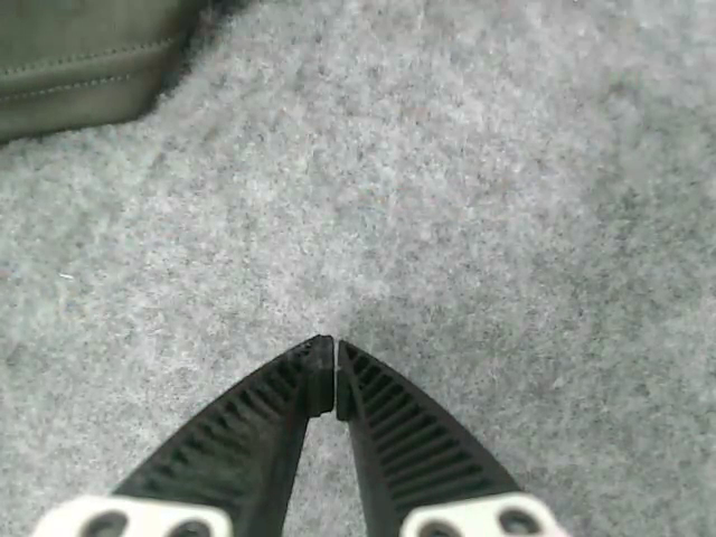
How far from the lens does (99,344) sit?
5.50 inches

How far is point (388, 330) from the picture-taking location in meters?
0.14

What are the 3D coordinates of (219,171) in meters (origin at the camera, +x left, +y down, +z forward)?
(0.042, -0.028, 0.144)

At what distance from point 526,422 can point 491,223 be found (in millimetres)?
54

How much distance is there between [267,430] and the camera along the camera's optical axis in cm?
9.4

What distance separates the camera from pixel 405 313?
0.454 feet

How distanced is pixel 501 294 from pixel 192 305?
0.09m

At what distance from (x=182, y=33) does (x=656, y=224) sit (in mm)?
142

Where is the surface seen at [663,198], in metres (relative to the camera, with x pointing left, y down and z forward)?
(-0.081, -0.019, 0.140)

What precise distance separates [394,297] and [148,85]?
9.2cm

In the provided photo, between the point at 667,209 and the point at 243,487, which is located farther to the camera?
the point at 667,209

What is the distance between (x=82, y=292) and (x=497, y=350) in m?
0.12

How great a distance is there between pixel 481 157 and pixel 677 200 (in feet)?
0.18

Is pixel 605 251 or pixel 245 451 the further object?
pixel 605 251

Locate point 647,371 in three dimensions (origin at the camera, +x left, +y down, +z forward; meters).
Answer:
(-0.074, 0.027, 0.135)

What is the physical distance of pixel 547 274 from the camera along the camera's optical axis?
0.14 meters

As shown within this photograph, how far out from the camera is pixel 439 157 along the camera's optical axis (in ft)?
0.47

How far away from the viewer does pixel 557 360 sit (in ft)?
0.45

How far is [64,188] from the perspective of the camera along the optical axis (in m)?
0.14

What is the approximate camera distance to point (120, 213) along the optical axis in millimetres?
143
